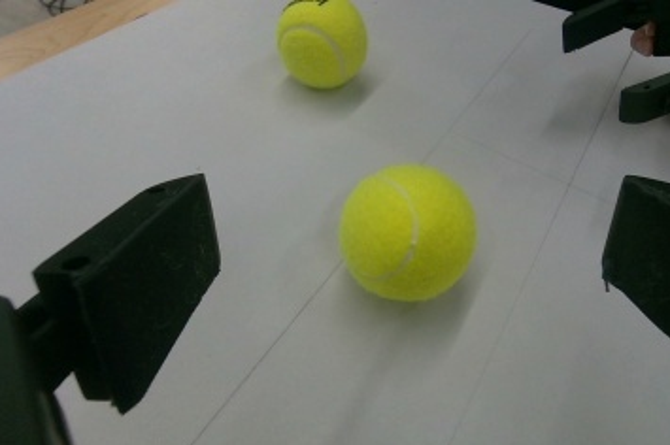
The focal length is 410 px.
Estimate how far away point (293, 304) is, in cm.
21.0
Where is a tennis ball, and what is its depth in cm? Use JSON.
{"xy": [408, 219], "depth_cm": 17.2}
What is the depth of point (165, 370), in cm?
18.5
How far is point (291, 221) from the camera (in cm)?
24.2
